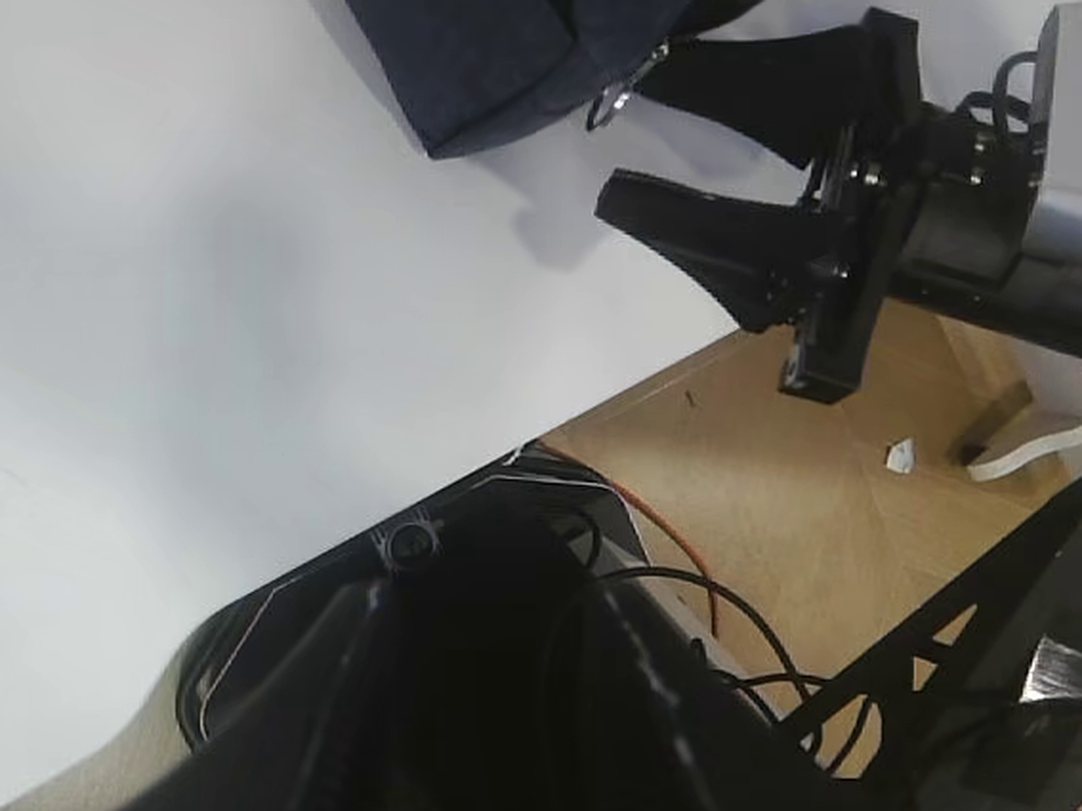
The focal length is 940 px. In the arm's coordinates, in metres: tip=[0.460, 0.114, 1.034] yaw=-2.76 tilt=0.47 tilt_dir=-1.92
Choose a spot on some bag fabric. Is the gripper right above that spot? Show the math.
Bag fabric: pixel (489, 58)
Spot straight below the gripper: (265, 466)
Error right in the picture ≈ 0.064 m
Error up in the picture ≈ 0.143 m
Picture right, in the arm's axes = (cos(yaw), sin(yaw)) = (cos(-2.76), sin(-2.76)) = (-0.928, -0.372)
Picture up, in the arm's axes = (-sin(yaw), cos(yaw)) = (0.372, -0.928)
Move = error right · picture right + error up · picture up = 0.064 · (-0.928, -0.372) + 0.143 · (0.372, -0.928) = (-0.006, -0.157) m
Goal = tip + move = (0.460, 0.114) + (-0.006, -0.157) = (0.454, -0.043) m
Distance to move = √((-0.006)² + (-0.157)²) = 0.157 m
Lined up (within 0.02 m)? 0.157 ≥ 0.02, so no
